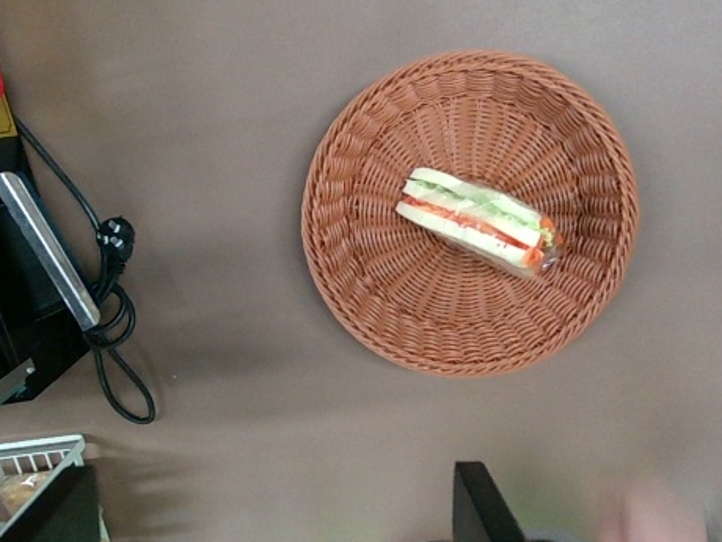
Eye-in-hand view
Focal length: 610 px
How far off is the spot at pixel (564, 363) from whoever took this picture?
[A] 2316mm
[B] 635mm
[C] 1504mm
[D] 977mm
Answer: B
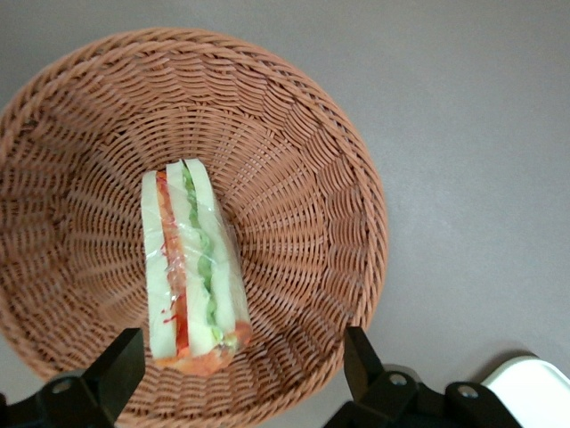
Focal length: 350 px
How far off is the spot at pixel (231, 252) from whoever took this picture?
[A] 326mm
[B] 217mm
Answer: B
